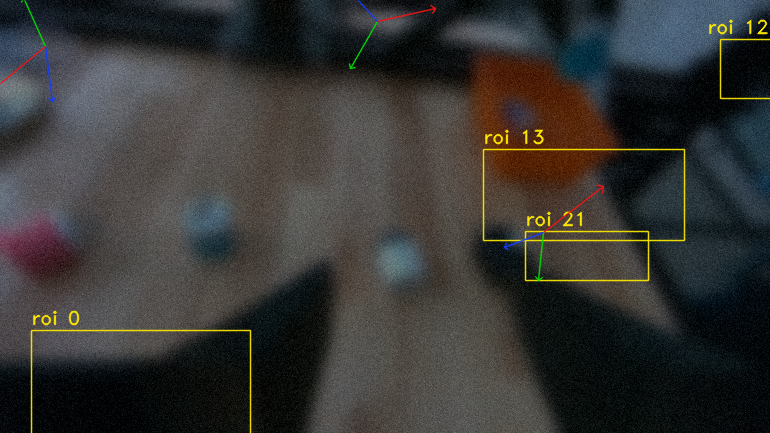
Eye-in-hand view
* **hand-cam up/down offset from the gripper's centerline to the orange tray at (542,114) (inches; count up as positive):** 0.6
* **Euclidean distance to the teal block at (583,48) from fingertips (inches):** 9.5
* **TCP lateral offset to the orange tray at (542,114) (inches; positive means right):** 6.9
